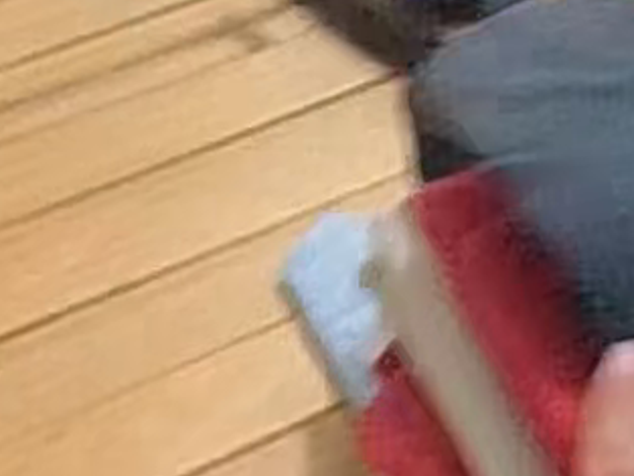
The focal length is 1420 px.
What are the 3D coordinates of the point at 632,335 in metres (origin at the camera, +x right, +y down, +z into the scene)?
(0.081, 0.025, 0.373)

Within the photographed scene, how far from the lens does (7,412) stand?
0.61 meters

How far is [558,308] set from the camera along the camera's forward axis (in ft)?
1.24

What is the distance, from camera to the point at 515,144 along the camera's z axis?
38.3 centimetres

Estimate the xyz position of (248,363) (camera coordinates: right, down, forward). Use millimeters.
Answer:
(-30, 54, 617)

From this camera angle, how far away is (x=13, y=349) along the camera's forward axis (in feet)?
2.09

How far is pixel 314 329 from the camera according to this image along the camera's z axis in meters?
0.61

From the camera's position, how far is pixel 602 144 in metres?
0.39

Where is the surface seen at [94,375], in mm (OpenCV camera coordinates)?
(-98, 60, 625)

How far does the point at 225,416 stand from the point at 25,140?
200mm

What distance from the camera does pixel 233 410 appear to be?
0.60 metres

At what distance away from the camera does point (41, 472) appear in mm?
589

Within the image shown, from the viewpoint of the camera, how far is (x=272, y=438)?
0.59 metres

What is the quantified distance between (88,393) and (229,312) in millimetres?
72
